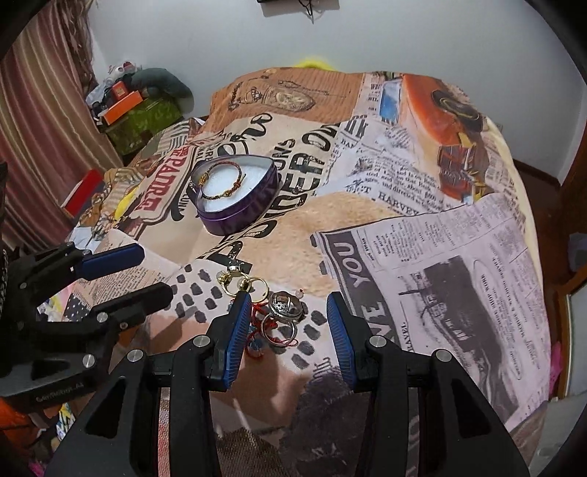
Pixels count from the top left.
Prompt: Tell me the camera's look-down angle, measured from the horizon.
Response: Roughly 51°.

